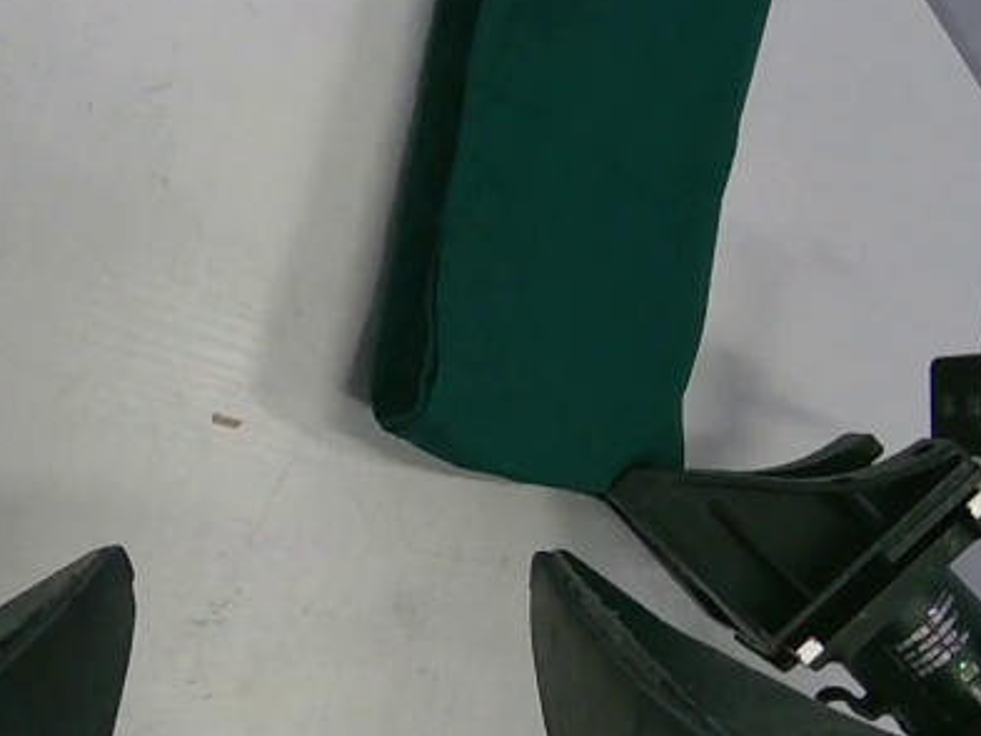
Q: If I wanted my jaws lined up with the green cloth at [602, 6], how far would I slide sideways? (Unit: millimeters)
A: Close to 83 millimeters right.
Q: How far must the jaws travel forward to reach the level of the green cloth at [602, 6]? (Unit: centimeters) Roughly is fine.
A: Still 25 centimeters.
